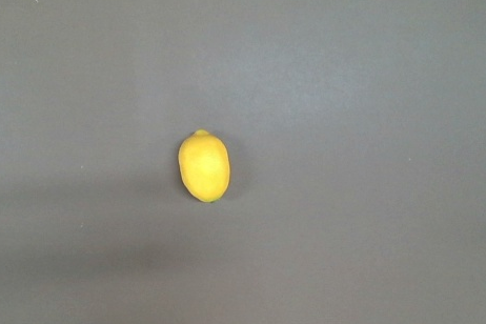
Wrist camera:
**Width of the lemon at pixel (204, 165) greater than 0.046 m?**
Yes.

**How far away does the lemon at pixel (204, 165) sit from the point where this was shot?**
0.492 m.

